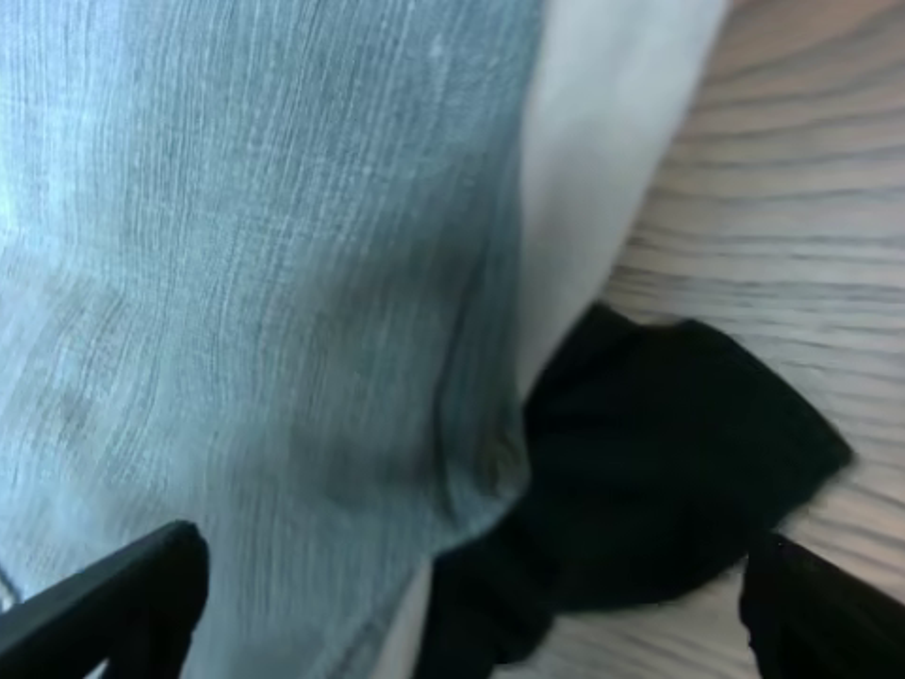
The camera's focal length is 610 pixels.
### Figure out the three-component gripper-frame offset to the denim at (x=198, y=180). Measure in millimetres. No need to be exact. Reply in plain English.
To get to the denim at (x=198, y=180): 61 millimetres left, 45 millimetres up and 65 millimetres forward.

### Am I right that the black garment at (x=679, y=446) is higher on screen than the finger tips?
Yes.

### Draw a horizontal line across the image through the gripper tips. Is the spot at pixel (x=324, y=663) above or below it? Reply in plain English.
In the image, the spot at pixel (x=324, y=663) is below the gripper tips.

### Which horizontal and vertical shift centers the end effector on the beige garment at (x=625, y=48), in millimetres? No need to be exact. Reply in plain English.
The move is 33 millimetres right and 71 millimetres up.

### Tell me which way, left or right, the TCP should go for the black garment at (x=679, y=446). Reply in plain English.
Right, that's it.

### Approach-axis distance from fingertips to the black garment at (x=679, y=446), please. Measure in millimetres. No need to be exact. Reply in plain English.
43 millimetres.

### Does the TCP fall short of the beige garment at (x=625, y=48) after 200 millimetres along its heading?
no

